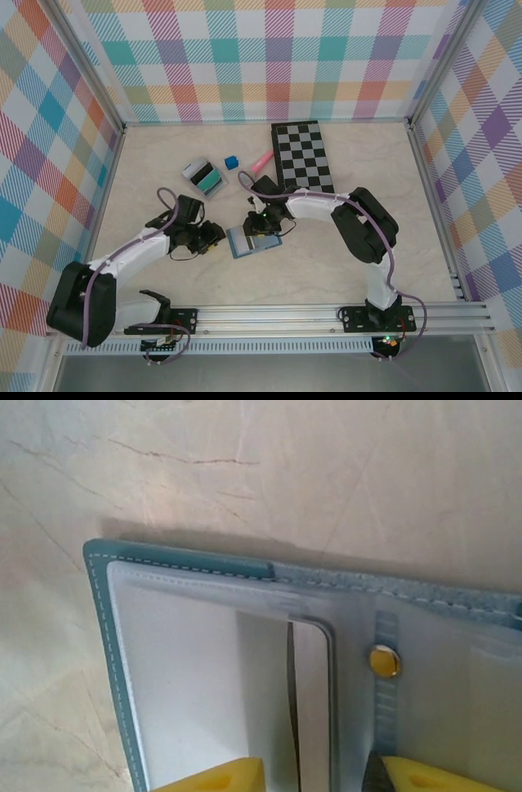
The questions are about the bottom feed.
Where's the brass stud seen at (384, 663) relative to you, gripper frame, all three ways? right by 0.011 m, up by 0.029 m, back by 0.002 m
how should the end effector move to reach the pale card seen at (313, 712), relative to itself left by 0.001 m, up by 0.015 m, forward by 0.003 m
